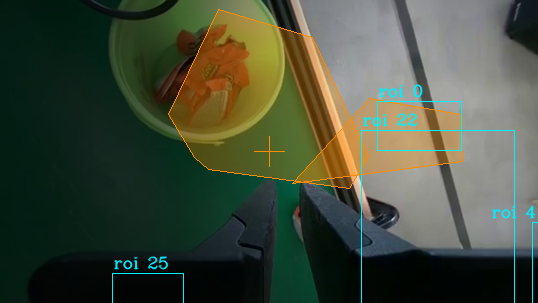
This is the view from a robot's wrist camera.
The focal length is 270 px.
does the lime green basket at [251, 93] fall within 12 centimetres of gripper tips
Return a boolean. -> false
